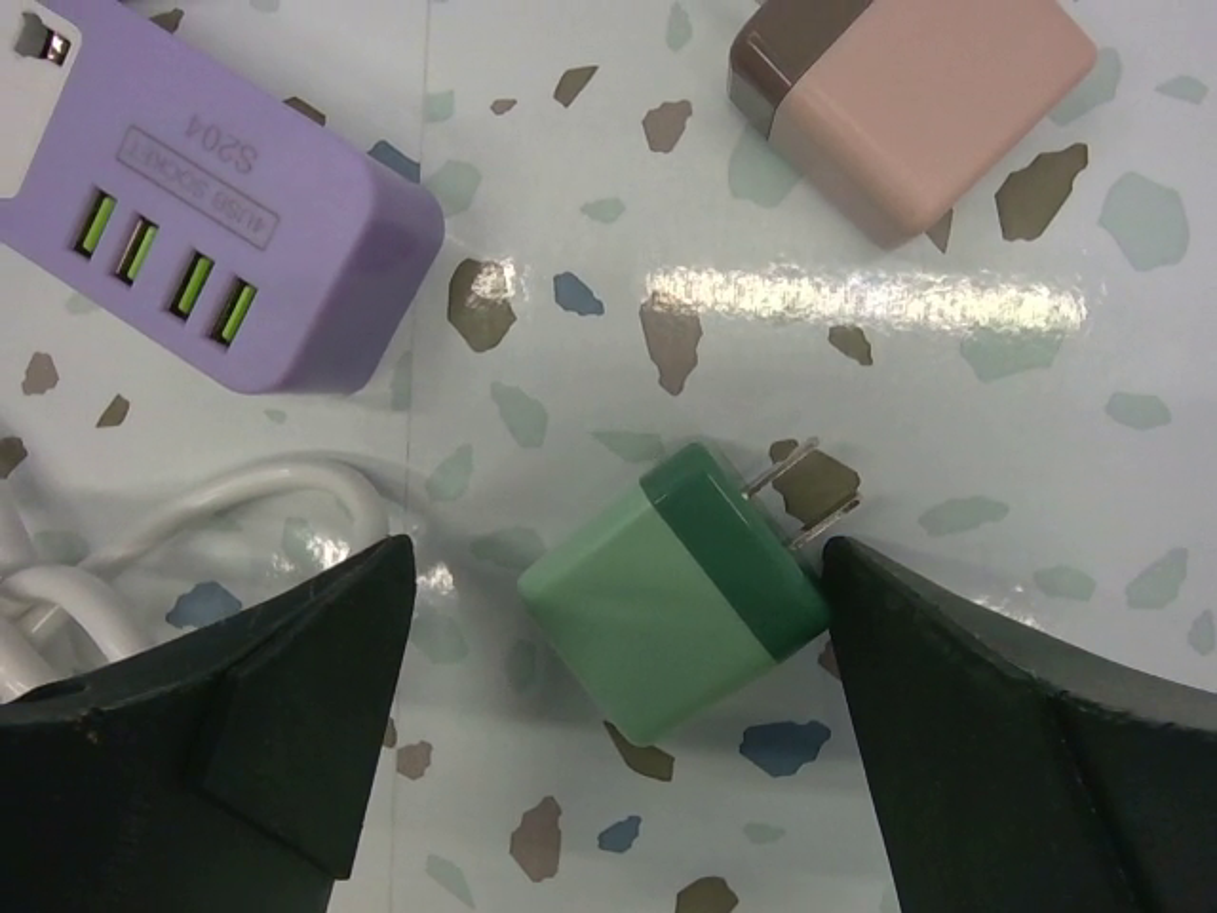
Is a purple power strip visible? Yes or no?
yes
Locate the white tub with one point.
I'd need a view that shows the white tub, and this one doesn't.
